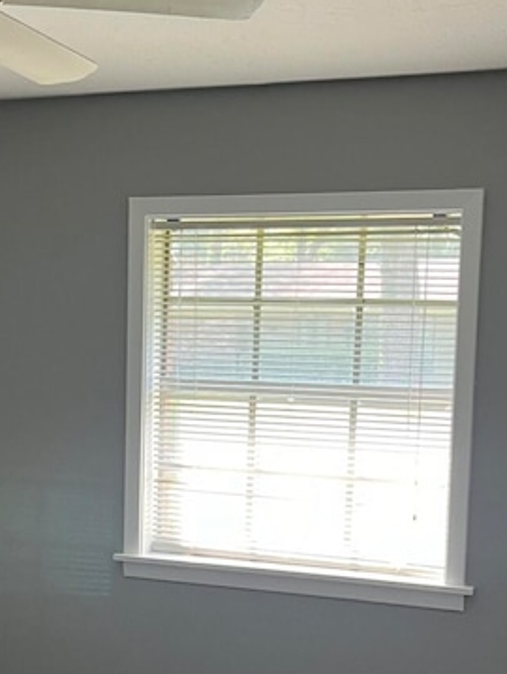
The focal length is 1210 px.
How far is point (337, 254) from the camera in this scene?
3679 mm

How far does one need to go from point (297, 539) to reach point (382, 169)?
111 centimetres

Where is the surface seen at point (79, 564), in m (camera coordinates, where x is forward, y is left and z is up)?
(3.88, 0.57, -0.74)

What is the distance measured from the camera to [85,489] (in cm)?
388

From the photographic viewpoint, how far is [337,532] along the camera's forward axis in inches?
144

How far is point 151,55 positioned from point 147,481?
1307 millimetres

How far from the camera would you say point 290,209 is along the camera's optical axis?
3.68 m

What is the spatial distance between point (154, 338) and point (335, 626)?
1.05 metres

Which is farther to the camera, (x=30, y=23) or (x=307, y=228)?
(x=307, y=228)

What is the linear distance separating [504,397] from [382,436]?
365mm

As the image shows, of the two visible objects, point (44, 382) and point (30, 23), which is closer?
point (30, 23)

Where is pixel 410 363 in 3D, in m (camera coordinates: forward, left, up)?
(3.60, -0.45, -0.08)

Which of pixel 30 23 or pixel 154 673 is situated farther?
pixel 154 673

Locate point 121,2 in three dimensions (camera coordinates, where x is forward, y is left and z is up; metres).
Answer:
(2.02, 0.22, 0.53)

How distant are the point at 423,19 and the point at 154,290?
4.11 feet

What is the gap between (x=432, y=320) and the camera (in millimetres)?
3589

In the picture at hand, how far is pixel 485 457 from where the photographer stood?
349cm

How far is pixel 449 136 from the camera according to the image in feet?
11.7

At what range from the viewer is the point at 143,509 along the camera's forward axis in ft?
12.6

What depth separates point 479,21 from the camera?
2990 mm

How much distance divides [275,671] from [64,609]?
737mm
